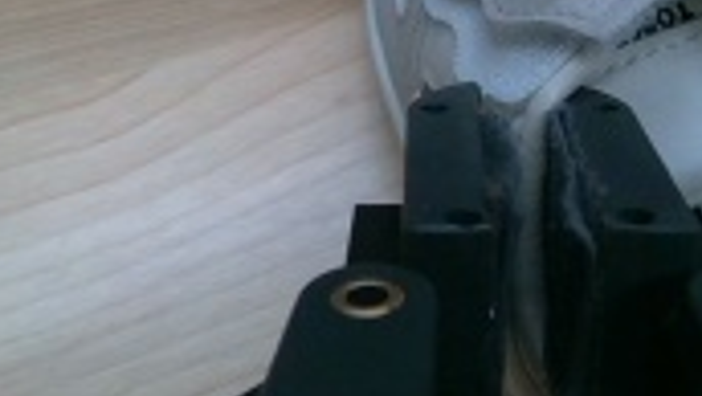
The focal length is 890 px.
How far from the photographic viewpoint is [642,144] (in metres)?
0.091

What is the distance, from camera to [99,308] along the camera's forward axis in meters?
0.167

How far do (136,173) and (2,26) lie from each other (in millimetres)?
49

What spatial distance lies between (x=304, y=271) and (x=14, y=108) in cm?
7.0

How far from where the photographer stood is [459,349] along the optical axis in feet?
0.261

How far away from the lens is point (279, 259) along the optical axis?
168mm

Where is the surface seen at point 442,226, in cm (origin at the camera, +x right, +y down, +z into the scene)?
(0.8, 0.2, 7.9)

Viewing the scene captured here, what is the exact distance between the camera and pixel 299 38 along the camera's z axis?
0.187m

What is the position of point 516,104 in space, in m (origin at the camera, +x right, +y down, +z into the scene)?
(0.022, -0.012, 0.114)

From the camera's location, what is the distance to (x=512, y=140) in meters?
0.108

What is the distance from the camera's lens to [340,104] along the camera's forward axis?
0.180 m

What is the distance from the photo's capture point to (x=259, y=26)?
0.189 m

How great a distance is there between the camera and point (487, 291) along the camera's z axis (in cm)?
8.0

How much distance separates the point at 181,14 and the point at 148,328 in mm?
68

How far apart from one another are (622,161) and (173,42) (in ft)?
0.404

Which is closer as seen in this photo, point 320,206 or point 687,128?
point 687,128

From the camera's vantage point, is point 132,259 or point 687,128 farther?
point 132,259

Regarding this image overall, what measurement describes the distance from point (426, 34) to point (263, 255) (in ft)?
0.172

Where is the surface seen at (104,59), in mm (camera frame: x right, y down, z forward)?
(-51, -29, 188)
